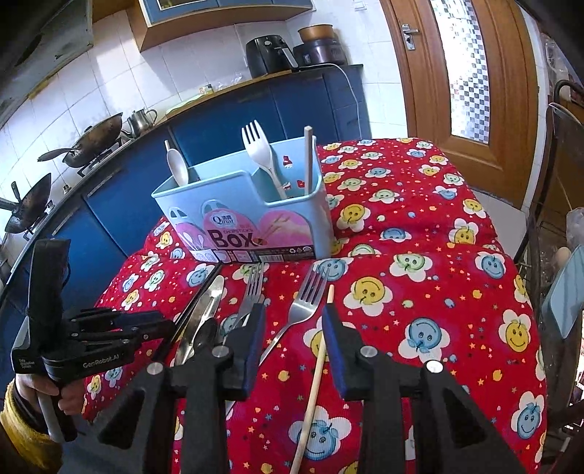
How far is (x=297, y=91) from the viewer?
2.844ft

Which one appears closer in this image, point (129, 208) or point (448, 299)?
point (448, 299)

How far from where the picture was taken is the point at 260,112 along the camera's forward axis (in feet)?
2.639

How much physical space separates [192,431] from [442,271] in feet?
0.675

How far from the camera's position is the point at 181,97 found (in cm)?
91.9

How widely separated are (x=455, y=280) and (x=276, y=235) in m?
0.173

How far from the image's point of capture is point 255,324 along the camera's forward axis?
0.100 m

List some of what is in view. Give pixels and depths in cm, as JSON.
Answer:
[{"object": "pale wooden chopstick", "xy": [318, 365], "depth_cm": 14.4}, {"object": "white spoon", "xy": [177, 164], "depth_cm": 24.0}, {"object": "white plastic fork", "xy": [259, 146], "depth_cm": 21.2}]

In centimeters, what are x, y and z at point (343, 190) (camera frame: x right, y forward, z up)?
(7.0, 29.5, 8.6)

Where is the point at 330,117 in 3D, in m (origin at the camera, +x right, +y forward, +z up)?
(0.208, 1.073, 0.761)

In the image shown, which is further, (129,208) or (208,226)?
(129,208)

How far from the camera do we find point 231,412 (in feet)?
0.443

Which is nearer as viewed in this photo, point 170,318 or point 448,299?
point 448,299

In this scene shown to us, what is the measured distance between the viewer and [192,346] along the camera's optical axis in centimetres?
18.7

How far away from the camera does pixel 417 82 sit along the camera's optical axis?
0.866 m

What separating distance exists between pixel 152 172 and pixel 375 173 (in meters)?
0.701

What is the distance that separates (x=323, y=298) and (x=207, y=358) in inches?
5.15

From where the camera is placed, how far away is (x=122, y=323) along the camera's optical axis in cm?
17.8
